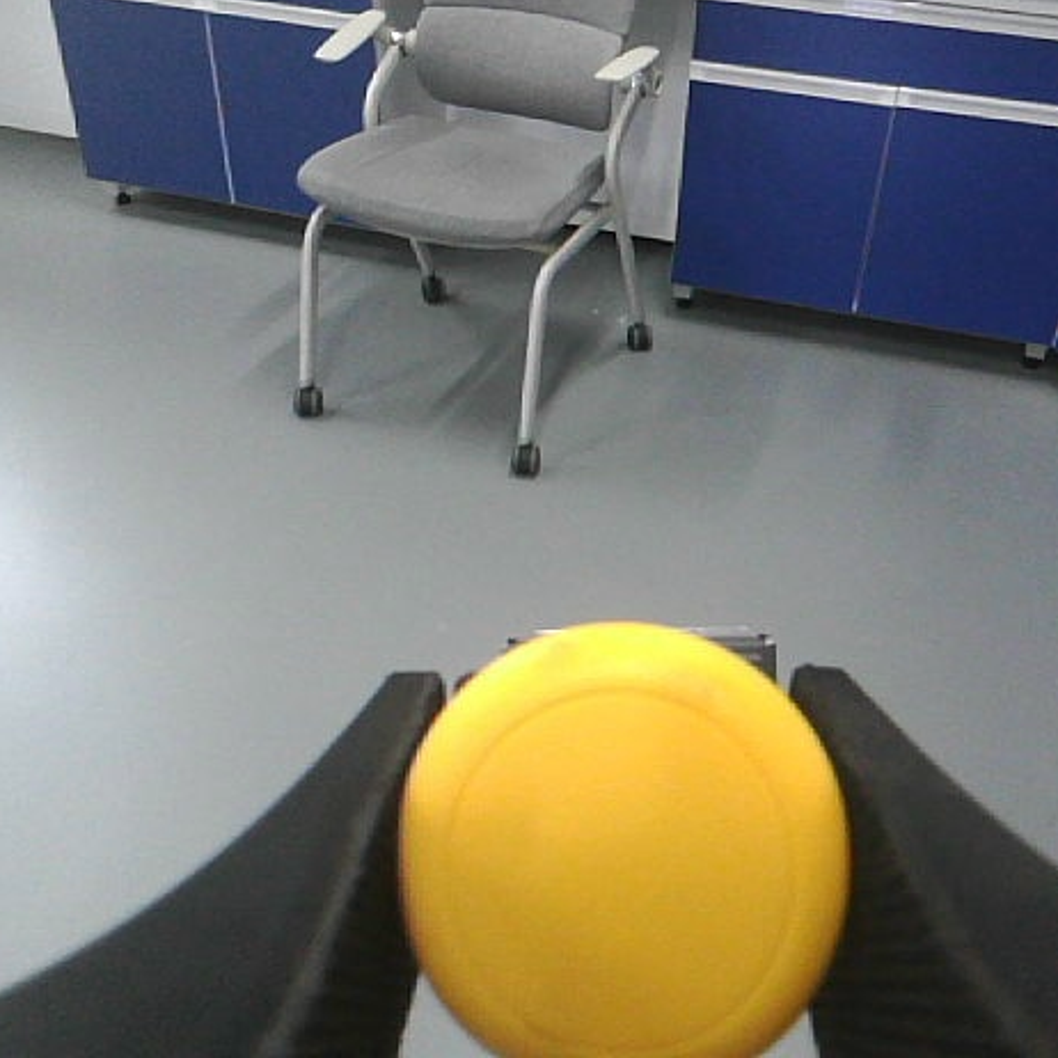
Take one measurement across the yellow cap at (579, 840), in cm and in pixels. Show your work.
True span ≈ 3.6 cm
Opposite edges: (401, 840), (846, 840)
Apparent span = 846 - 401 = 445 px
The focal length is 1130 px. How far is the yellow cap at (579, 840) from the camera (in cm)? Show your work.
Depth = focal length · true span / apparent span = 1130 · 3.6 / 445 = 9.1 cm
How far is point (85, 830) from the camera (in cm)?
133.3
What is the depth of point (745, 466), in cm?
202.0
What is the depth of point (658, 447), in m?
2.065
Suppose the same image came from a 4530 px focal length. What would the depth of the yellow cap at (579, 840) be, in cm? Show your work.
Depth = focal length · true span / apparent span = 4530 · 3.6 / 445 = 36.6 cm
